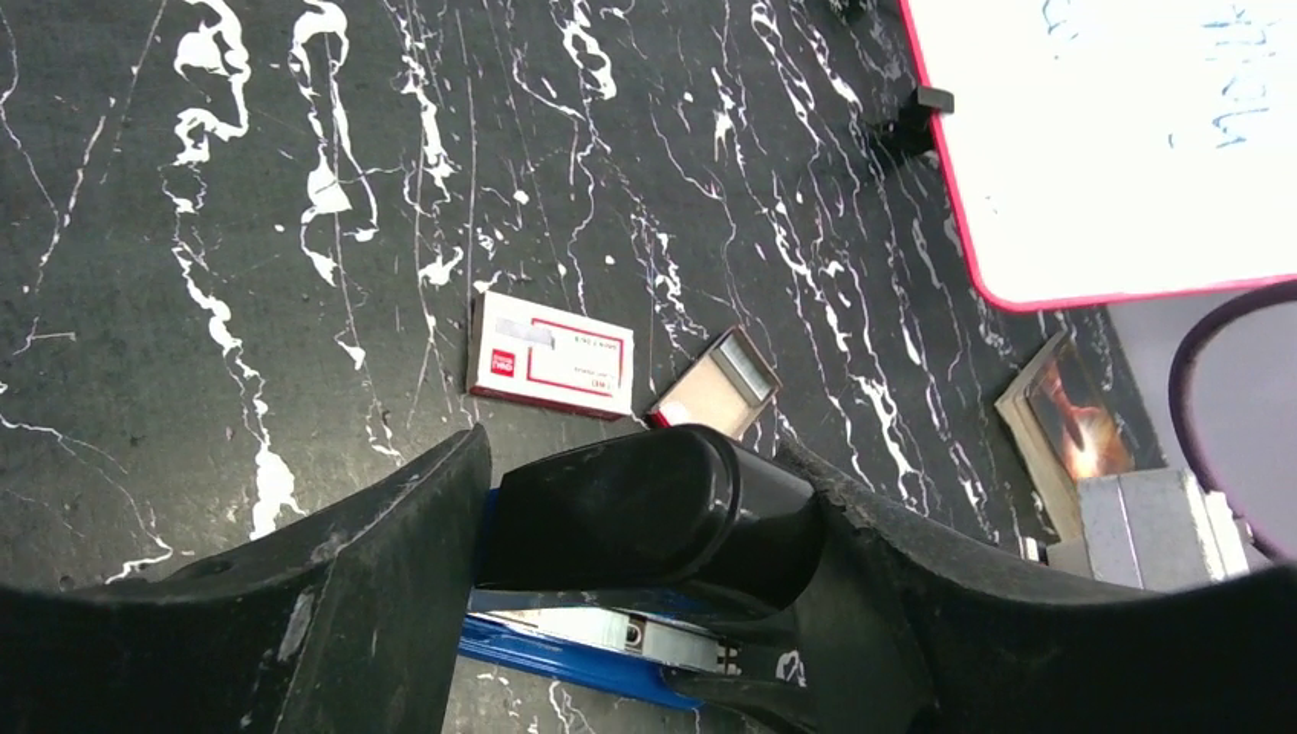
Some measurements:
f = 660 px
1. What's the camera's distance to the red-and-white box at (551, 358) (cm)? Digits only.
26
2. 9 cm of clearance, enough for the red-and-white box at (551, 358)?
Yes.
